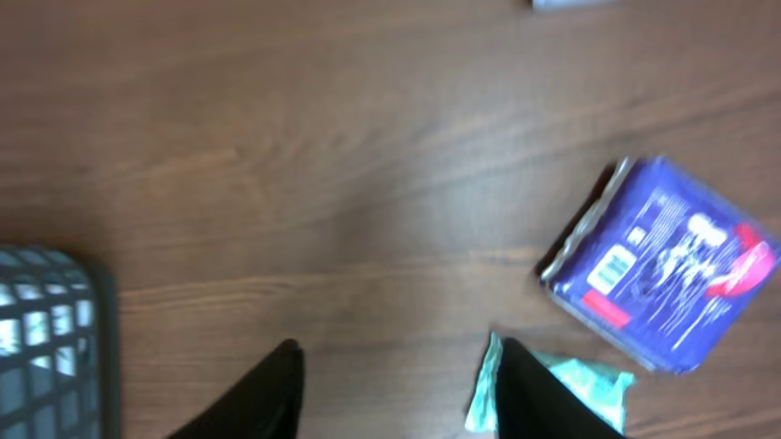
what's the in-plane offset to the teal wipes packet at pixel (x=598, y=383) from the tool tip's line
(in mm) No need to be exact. The offset is 173 mm right and 195 mm down.
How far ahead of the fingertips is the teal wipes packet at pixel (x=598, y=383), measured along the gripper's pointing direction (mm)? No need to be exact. It's 165 mm.
